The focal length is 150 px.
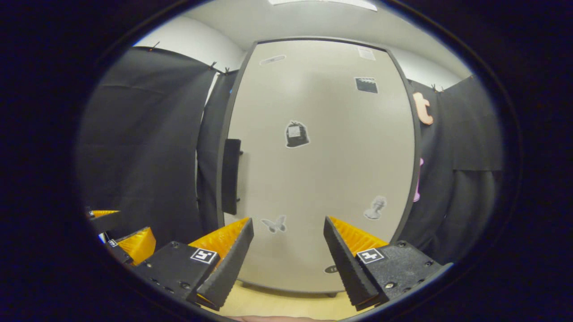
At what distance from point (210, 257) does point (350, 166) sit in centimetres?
21.0

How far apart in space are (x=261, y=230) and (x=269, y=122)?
207 mm

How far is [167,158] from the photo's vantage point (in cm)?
56.7

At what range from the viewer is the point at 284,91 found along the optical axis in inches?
8.07

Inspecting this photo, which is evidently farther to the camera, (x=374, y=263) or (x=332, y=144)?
(x=332, y=144)

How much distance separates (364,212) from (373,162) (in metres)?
0.092

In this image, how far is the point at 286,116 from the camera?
210mm

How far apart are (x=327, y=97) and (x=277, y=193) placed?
0.621 feet

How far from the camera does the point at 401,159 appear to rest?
180 millimetres

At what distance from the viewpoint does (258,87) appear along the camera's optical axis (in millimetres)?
211

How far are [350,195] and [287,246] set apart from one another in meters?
0.150

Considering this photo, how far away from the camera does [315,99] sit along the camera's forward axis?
0.198 m

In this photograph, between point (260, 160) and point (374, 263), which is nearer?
point (374, 263)

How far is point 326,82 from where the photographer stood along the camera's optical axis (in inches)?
7.47

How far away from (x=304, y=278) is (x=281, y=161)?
29.6cm

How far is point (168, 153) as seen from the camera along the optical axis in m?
0.566

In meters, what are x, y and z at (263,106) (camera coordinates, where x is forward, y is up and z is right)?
(0.214, 0.125, -0.030)

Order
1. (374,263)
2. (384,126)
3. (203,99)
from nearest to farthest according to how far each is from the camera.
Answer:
(374,263), (384,126), (203,99)

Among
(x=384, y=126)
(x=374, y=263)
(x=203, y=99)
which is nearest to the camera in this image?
(x=374, y=263)

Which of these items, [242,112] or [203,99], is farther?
[203,99]

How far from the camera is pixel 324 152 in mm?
207

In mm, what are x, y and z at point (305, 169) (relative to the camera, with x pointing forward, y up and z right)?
(216, 10, 33)

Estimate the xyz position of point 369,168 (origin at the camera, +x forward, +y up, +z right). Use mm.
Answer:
(196, 11, 131)
